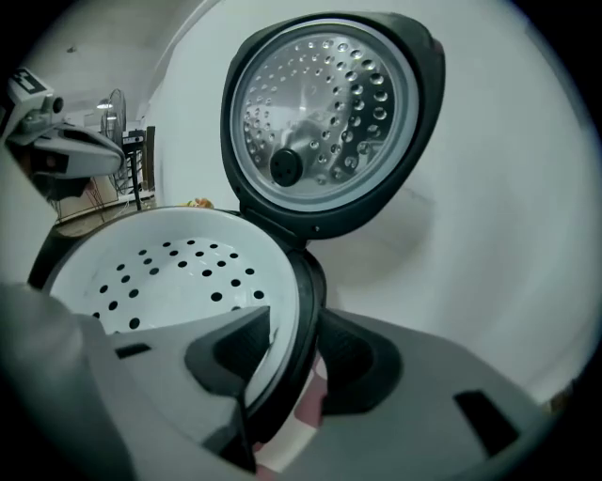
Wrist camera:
proximity winner the spot at pixel (355, 275) vs the spot at pixel (308, 181):
The spot at pixel (308, 181).
farther from viewpoint the spot at pixel (320, 243) vs the spot at pixel (374, 323):
The spot at pixel (320, 243).
camera range to the spot at pixel (229, 226):
18.4cm.
distance from camera to the spot at pixel (227, 160):
19.3cm.
distance from camera to the spot at pixel (312, 188):
15.3cm.
direct distance the spot at pixel (312, 188)–the spot at pixel (374, 323):
13.9cm.
